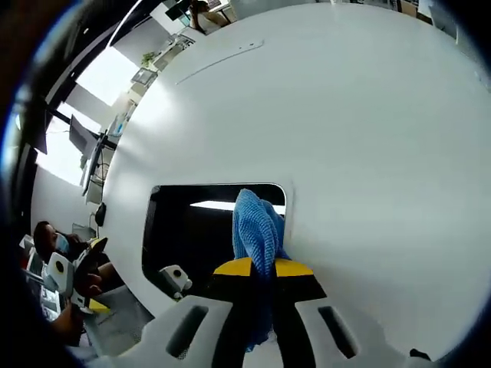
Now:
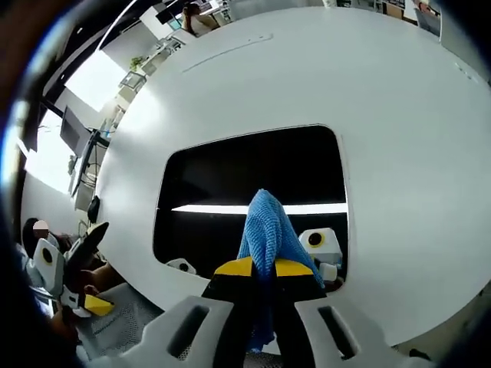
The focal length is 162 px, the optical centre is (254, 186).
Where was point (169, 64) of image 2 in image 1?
[170, 70]
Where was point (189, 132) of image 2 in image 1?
[170, 164]
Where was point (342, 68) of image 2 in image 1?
[330, 89]
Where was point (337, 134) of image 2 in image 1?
[294, 195]
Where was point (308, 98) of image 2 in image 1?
[275, 139]
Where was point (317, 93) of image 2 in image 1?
[289, 130]
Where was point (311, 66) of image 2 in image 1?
[293, 87]
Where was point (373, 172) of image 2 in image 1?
[324, 248]
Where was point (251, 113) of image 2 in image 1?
[218, 154]
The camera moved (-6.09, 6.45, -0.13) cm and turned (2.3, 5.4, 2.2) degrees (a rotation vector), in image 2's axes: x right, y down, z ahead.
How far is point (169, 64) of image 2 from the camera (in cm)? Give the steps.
Match in image 1: (170, 70)
Lens distortion: too large to triangulate
Depth by eye ≈ 56.5 cm
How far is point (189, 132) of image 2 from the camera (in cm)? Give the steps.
Match in image 1: (170, 164)
Lens distortion: too large to triangulate
Depth by eye ≈ 23.0 cm
